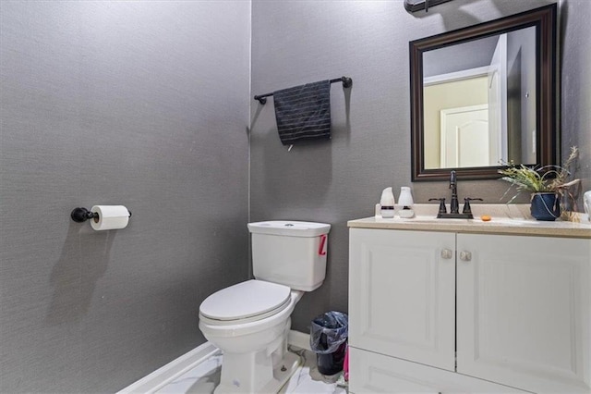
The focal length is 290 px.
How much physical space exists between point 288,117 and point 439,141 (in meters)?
0.86

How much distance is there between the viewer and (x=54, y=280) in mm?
1068

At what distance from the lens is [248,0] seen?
204cm

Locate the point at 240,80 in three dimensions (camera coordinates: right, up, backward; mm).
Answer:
(-373, 792, -1957)

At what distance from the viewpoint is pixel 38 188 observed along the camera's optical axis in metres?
1.03

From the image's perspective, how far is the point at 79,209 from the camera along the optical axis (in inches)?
44.1

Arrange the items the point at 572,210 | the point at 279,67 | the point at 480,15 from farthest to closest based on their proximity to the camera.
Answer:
the point at 279,67, the point at 480,15, the point at 572,210

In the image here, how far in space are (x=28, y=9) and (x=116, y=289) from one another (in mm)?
1089

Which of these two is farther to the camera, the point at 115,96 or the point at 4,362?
the point at 115,96

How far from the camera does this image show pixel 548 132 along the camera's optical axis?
4.12 feet

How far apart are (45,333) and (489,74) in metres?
2.16

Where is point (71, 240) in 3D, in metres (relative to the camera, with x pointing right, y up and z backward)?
(-0.86, -0.17, -1.11)

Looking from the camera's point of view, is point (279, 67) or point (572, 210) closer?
point (572, 210)

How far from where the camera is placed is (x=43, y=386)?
1.04 m

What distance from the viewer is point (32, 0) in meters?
1.02

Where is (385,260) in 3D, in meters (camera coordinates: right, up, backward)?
(0.35, -0.25, -1.13)

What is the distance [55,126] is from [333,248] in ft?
4.58

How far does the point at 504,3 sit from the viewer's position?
1.35 meters

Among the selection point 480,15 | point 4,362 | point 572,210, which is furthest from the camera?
point 480,15

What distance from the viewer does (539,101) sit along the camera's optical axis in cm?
128

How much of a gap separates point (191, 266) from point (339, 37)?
62.1 inches

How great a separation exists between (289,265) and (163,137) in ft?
3.06

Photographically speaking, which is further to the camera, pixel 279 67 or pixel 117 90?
pixel 279 67
